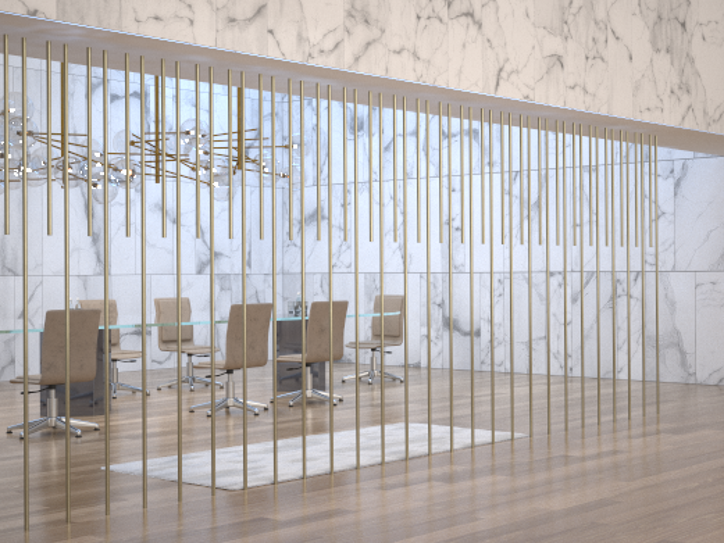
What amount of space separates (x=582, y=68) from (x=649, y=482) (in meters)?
3.51

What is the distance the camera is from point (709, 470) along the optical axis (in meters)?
7.73

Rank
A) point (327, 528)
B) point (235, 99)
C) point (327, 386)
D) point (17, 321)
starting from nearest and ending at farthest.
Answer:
point (327, 528)
point (17, 321)
point (327, 386)
point (235, 99)

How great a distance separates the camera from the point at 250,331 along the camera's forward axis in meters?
11.1

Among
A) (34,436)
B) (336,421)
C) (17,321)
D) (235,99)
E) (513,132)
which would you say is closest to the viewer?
(34,436)

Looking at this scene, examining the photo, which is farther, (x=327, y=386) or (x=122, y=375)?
(x=122, y=375)

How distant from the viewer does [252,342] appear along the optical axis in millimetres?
11111

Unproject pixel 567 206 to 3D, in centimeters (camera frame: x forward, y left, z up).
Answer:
(1467, -246, 78)

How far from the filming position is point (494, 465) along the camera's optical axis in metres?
8.00

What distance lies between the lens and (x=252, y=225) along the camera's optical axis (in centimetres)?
1762

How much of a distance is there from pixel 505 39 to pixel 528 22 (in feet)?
1.08

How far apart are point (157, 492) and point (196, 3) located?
279 cm

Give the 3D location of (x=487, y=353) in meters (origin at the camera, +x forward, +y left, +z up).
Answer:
(15.50, -1.58, -1.03)

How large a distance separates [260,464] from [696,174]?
737 cm

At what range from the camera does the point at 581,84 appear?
9383mm

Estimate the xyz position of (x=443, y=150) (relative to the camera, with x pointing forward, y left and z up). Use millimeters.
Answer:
(15965, -1067, 1571)

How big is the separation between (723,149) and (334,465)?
6502 mm

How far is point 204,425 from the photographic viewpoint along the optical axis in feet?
33.8

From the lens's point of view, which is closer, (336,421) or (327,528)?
(327,528)

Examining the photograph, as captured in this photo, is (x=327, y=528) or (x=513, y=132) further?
(x=513, y=132)

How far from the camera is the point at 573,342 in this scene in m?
14.6

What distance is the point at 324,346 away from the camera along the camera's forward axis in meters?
11.8

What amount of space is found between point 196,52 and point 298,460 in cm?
283
